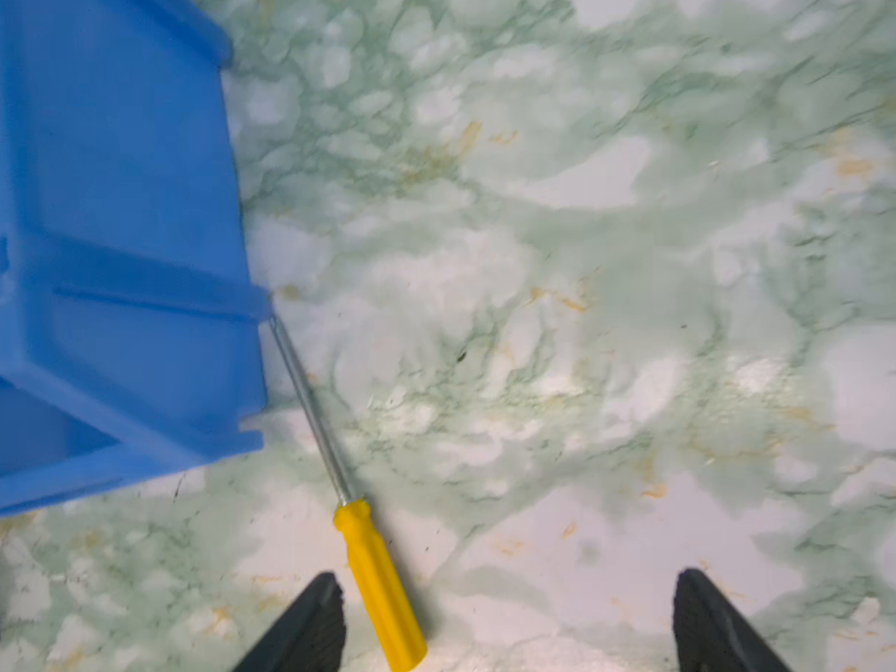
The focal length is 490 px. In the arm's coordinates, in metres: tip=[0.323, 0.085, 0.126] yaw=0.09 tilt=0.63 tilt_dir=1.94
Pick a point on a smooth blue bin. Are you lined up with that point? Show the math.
Smooth blue bin: pixel (111, 145)
Going straight down, the gripper lands at: (529, 493)
Offset right in the picture ≈ -0.153 m
Offset up in the picture ≈ 0.126 m
Picture right, in the arm's axes = (cos(yaw), sin(yaw)) = (cos(0.09), sin(0.09)) = (0.996, 0.090)
Picture up, in the arm's axes = (-sin(yaw), cos(yaw)) = (-0.090, 0.996)
Move = offset right * picture right + offset up * picture up = -0.153 * (0.996, 0.090) + 0.126 * (-0.090, 0.996) = (-0.164, 0.112) m
New position = tip + move = (0.323, 0.085) + (-0.164, 0.112) = (0.159, 0.197) m
Length of the move = sqrt((-0.164)^2 + 0.112^2) = 0.199 m
Lined up (within 0.02 m)? 0.199 >= 0.02, so no
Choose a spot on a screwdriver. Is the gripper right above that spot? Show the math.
Screwdriver: pixel (374, 576)
Going straight down, the gripper lands at: (529, 493)
Offset right in the picture ≈ -0.066 m
Offset up in the picture ≈ -0.033 m
Picture right, in the arm's axes = (cos(yaw), sin(yaw)) = (cos(0.09), sin(0.09)) = (0.996, 0.090)
Picture up, in the arm's axes = (-sin(yaw), cos(yaw)) = (-0.090, 0.996)
Move = offset right * picture right + offset up * picture up = -0.066 * (0.996, 0.090) + (-0.033) * (-0.090, 0.996) = (-0.063, -0.039) m
New position = tip + move = (0.323, 0.085) + (-0.063, -0.039) = (0.260, 0.046) m
Length of the move = sqrt((-0.063)^2 + (-0.039)^2) = 0.074 m
Lined up (within 0.02 m)? 0.074 >= 0.02, so no
